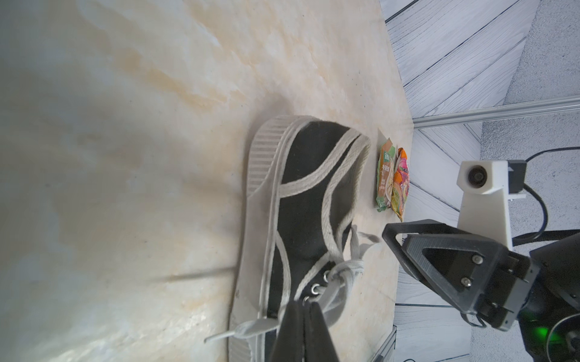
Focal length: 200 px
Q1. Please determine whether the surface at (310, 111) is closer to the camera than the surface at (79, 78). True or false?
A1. false

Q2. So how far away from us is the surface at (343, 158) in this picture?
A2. The range from the camera to the surface at (343, 158) is 131 mm.

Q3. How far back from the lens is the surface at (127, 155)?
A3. By my estimate, the surface at (127, 155) is 103 mm from the camera.

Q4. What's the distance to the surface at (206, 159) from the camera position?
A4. From the lens, the surface at (206, 159) is about 136 mm away.

